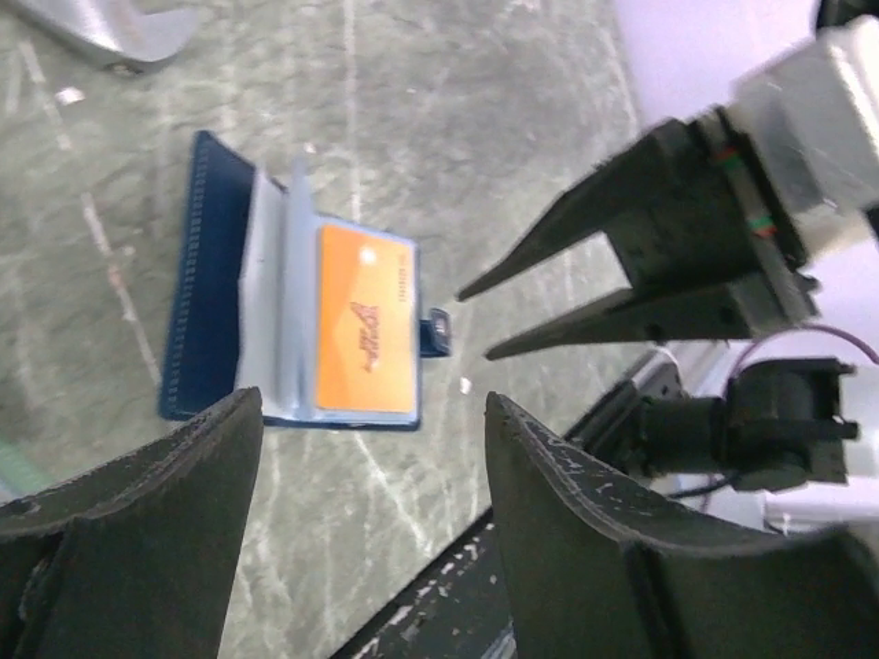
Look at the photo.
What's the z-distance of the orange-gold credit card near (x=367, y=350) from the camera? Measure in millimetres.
281 mm.
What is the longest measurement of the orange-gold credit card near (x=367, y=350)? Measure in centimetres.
8.6 cm.
